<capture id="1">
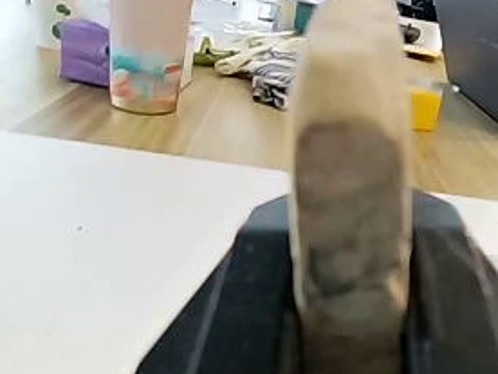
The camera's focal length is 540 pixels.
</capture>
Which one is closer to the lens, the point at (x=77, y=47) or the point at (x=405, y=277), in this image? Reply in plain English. Checking the point at (x=77, y=47) against the point at (x=405, y=277), the one with less depth is the point at (x=405, y=277).
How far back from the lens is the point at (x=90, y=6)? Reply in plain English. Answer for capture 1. From where the picture was taken, the point at (x=90, y=6) is about 633 millimetres away.
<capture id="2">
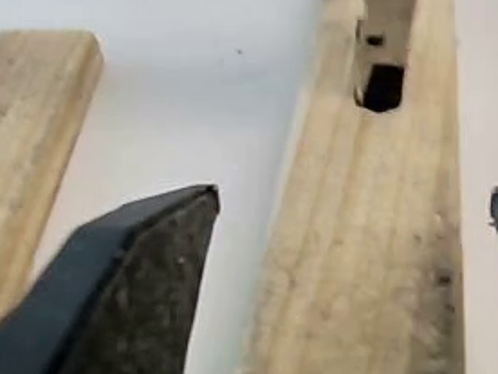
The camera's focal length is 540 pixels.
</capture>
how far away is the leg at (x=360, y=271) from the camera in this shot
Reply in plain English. The leg at (x=360, y=271) is at a depth of 98 millimetres.
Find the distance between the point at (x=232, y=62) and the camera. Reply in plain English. The depth at the point at (x=232, y=62) is 158 millimetres.
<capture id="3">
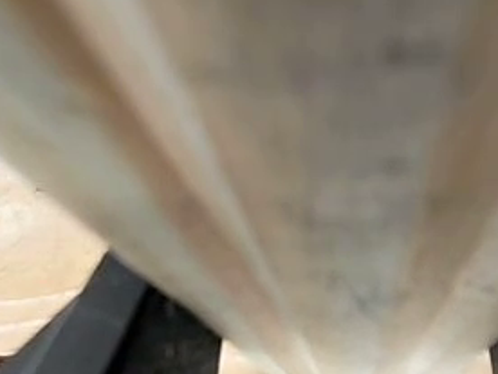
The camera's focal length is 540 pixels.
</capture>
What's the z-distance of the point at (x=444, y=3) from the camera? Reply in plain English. The point at (x=444, y=3) sits 33 millimetres from the camera.
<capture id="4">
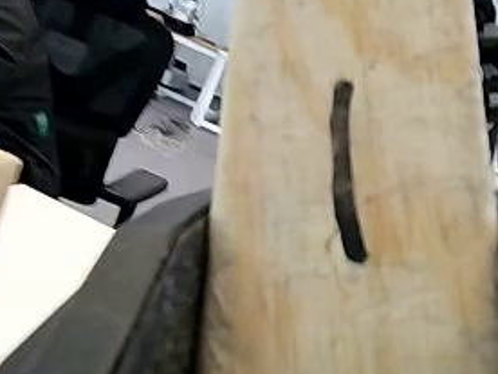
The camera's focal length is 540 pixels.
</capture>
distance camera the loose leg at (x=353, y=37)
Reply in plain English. The loose leg at (x=353, y=37) sits 85 millimetres from the camera.
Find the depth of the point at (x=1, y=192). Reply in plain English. The z-distance from the camera to the point at (x=1, y=192) is 230 millimetres.
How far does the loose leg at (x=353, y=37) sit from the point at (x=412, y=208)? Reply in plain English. From the point at (x=412, y=208) to the loose leg at (x=353, y=37) it is 29 millimetres.
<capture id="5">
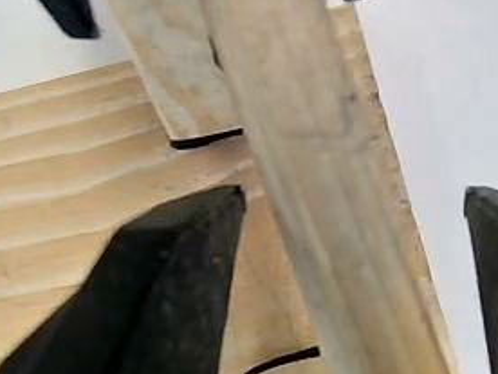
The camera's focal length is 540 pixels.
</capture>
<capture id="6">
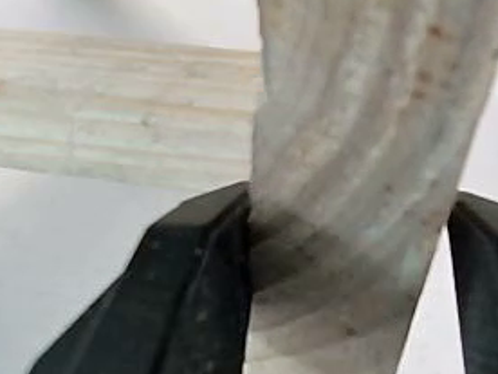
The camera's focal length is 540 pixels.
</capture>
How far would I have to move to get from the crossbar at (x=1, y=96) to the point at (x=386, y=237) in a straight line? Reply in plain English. The real-world distance between the crossbar at (x=1, y=96) and the point at (x=386, y=237) is approximately 93 millimetres.
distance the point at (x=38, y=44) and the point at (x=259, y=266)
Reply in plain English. Going straight from the point at (x=38, y=44) to the point at (x=259, y=266) covers 93 millimetres.
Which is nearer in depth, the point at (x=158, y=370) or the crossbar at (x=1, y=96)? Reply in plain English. Depth-wise, of the point at (x=158, y=370) and the crossbar at (x=1, y=96), the nearer is the point at (x=158, y=370).
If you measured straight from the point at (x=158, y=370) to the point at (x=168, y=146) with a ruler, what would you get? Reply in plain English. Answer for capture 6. distance from the point at (x=158, y=370) to the point at (x=168, y=146) is roughly 64 millimetres
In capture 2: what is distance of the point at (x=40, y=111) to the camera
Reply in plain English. The point at (x=40, y=111) lies at roughly 137 millimetres from the camera.
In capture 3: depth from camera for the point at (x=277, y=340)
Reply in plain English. The point at (x=277, y=340) has a depth from the camera of 76 millimetres.
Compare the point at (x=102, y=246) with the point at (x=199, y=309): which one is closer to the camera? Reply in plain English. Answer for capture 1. Depth-wise, of the point at (x=102, y=246) and the point at (x=199, y=309), the nearer is the point at (x=199, y=309).
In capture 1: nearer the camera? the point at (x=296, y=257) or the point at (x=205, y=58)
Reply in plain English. The point at (x=296, y=257) and the point at (x=205, y=58) differ in depth, and the closer of them is the point at (x=296, y=257).
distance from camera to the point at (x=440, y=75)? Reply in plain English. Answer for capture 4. The range from the camera to the point at (x=440, y=75) is 80 millimetres.
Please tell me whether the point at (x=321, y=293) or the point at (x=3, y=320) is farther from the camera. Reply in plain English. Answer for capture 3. Checking the point at (x=321, y=293) against the point at (x=3, y=320), the farther from the camera turns out to be the point at (x=3, y=320).
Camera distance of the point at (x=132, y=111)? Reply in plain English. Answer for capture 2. Looking through the camera, the point at (x=132, y=111) is about 150 millimetres away.
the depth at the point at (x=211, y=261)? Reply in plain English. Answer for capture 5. The distance between the lens and the point at (x=211, y=261) is 89 millimetres.
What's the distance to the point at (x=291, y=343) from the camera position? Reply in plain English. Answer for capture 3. The depth of the point at (x=291, y=343) is 76 millimetres.
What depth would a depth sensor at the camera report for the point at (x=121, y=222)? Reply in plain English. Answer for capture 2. The point at (x=121, y=222) is at a depth of 78 millimetres.
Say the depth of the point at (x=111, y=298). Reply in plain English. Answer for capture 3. The estimated depth of the point at (x=111, y=298) from the camera is 69 millimetres.
